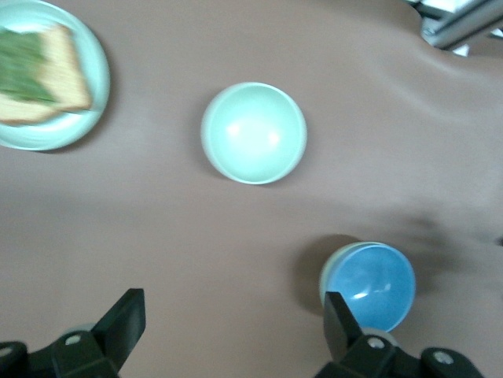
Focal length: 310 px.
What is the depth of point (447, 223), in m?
0.500
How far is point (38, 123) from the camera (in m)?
0.425
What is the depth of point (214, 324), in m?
0.478
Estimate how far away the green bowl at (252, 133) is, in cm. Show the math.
Physical size ≈ 13.8 cm
Edge pixels: (253, 82), (253, 184)
Size in pixels = 184 − 82 = 102 px
Distance = focal length × physical size / size in pixels = 310 × 13.8 / 102 = 41.9 cm
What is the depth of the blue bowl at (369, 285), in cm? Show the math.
Physical size ≈ 13.1 cm
Edge pixels: (331, 257), (410, 308)
Size in pixels = √((410 − 331)² + (308 − 257)²) = 94 px
Distance = focal length × physical size / size in pixels = 310 × 13.1 / 94 = 43.2 cm
